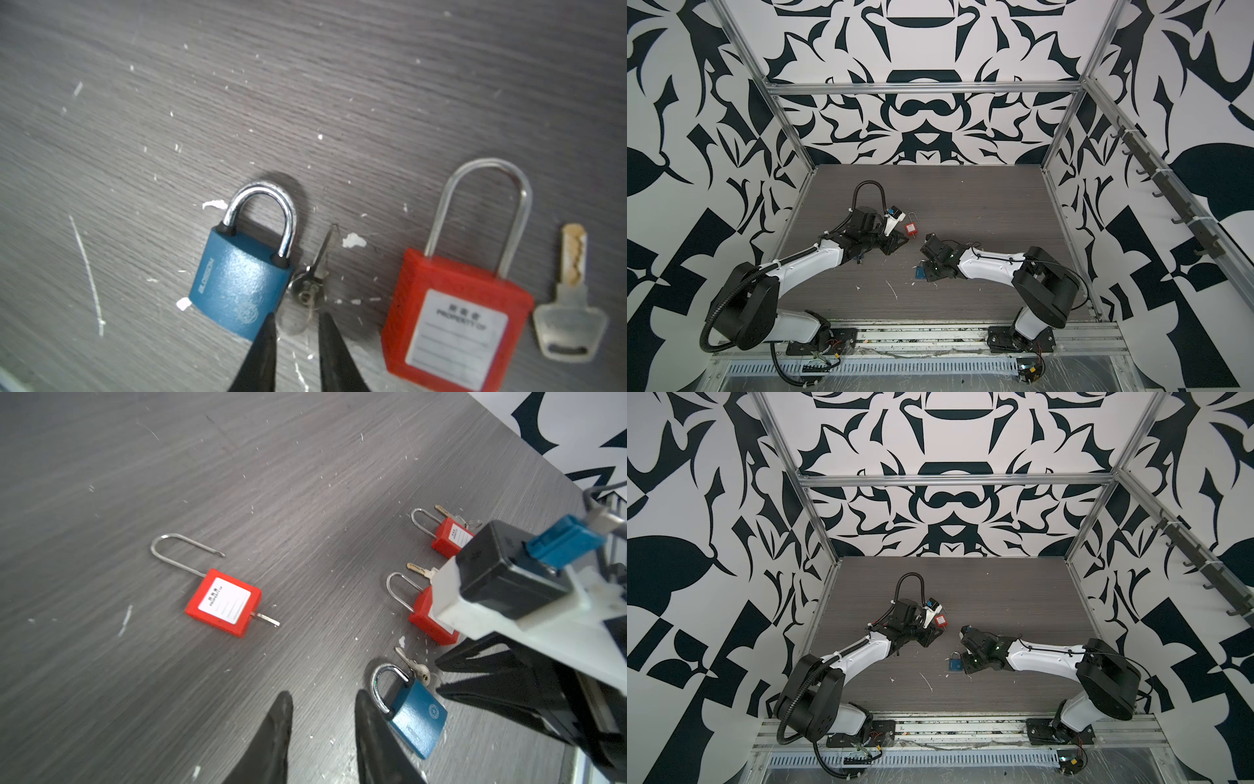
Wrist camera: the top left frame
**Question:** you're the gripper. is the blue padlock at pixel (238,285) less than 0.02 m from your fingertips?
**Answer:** no

